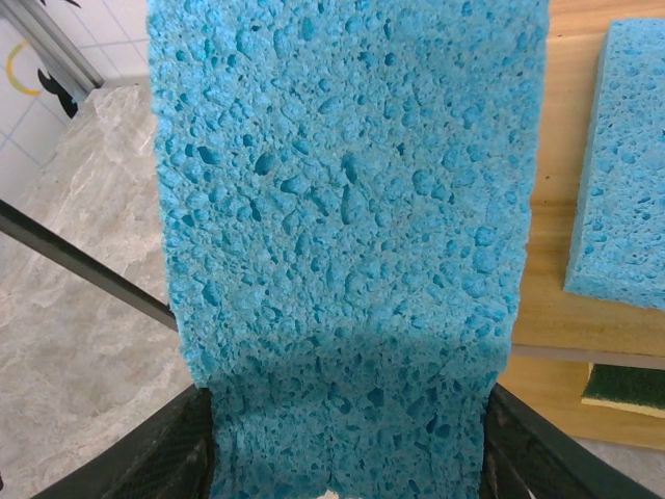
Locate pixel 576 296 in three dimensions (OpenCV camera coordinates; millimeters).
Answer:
(74, 14, 125)

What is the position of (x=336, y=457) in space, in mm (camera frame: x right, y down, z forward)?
(0, 44, 86)

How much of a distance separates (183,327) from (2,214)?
0.056m

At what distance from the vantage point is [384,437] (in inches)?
3.30

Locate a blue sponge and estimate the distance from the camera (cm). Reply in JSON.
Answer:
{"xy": [343, 209], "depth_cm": 7.5}

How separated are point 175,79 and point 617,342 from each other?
13.2 cm

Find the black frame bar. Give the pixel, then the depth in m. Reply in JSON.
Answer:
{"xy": [83, 265], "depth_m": 0.116}

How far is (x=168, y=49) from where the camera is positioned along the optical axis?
0.239 feet

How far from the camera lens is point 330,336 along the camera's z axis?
80 millimetres

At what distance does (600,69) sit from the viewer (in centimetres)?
16.0

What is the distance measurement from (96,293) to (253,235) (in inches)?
16.03

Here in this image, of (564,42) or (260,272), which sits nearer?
(260,272)

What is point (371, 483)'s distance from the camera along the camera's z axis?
0.283 ft

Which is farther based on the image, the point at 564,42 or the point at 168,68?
the point at 564,42

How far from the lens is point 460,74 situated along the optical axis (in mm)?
70

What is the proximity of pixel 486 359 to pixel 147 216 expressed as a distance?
44.3cm

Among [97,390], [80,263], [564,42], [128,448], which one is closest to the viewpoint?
[128,448]

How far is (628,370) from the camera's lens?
0.765 feet

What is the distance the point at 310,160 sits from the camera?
0.074m
